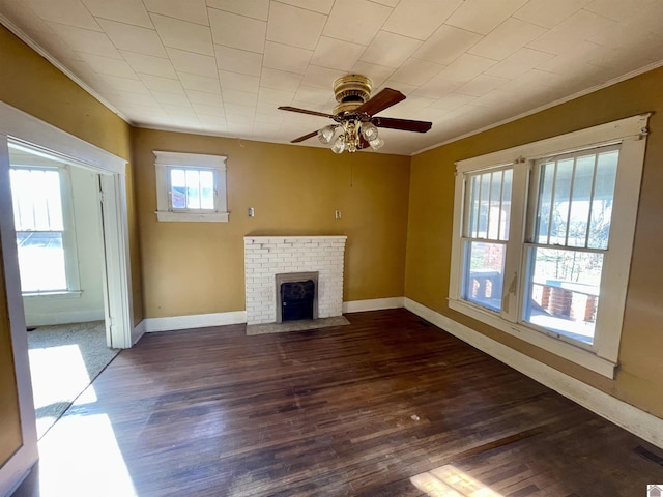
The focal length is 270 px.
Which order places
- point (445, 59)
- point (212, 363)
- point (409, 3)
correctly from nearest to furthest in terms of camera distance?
point (409, 3) → point (445, 59) → point (212, 363)

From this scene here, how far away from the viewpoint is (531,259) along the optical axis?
2.76 metres

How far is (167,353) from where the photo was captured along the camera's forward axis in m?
3.05

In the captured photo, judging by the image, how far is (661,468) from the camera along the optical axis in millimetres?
1701

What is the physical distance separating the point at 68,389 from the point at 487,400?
371 centimetres

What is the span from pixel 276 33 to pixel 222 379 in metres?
2.83

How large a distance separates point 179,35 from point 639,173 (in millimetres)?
3222

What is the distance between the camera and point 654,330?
1901mm

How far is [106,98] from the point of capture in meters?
2.55

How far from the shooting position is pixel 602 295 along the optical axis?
2.16 metres

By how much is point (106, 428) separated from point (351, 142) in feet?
9.15

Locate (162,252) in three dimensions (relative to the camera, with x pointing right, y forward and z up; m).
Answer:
(-2.27, 3.58, -0.05)

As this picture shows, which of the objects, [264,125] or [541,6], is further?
[264,125]

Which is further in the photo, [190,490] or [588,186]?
[588,186]

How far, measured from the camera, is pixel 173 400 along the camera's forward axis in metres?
2.29

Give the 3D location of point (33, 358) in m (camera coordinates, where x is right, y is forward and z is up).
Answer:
(-3.18, 2.86, -1.18)

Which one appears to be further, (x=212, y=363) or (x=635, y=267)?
(x=212, y=363)

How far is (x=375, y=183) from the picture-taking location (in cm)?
443

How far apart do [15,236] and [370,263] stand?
3.94 metres

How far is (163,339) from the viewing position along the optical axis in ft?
11.2

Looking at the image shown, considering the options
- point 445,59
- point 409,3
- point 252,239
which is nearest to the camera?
point 409,3

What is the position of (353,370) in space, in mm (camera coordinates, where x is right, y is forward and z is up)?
(232, 2795, -1270)

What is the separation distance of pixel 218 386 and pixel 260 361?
52 centimetres
